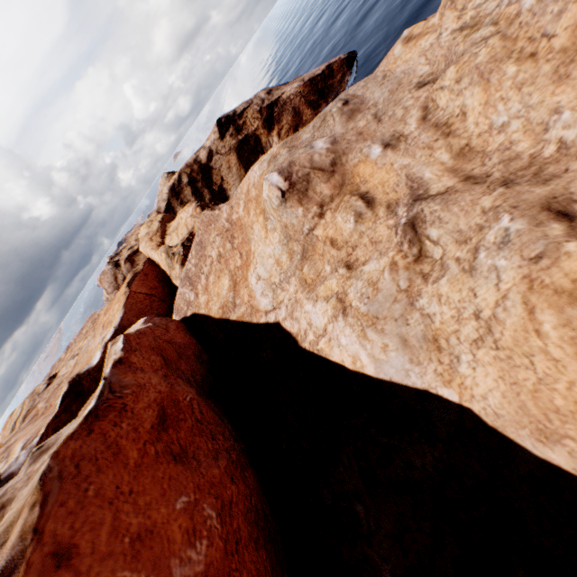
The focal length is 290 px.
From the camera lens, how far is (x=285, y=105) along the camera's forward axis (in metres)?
41.0

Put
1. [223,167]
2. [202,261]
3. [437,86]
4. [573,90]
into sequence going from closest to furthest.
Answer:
1. [573,90]
2. [437,86]
3. [202,261]
4. [223,167]

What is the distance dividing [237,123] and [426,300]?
42509mm

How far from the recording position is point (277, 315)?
635 inches

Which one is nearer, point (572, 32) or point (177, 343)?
point (572, 32)

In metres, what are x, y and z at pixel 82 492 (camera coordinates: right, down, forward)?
(-4.64, 4.60, 6.50)

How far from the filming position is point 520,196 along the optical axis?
810cm

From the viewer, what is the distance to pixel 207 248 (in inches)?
853

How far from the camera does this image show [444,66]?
12.2 meters

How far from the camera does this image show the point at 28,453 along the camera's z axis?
22.5 m

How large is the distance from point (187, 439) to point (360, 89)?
18.7 metres

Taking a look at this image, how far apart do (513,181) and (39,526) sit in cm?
1449

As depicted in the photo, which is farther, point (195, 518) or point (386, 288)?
point (386, 288)

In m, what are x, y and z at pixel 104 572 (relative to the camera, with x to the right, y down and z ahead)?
(-3.48, 5.35, 5.44)

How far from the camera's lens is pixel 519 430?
710 cm

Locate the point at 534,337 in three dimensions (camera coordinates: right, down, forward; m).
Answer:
(5.74, 1.15, 6.74)

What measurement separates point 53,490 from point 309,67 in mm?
72523

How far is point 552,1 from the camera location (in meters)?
8.81

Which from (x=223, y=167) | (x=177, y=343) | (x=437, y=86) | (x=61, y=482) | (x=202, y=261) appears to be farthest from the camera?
(x=223, y=167)

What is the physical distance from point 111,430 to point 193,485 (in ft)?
9.55

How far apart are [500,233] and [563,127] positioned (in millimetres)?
3647

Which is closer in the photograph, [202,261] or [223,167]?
[202,261]

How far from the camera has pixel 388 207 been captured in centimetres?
1195
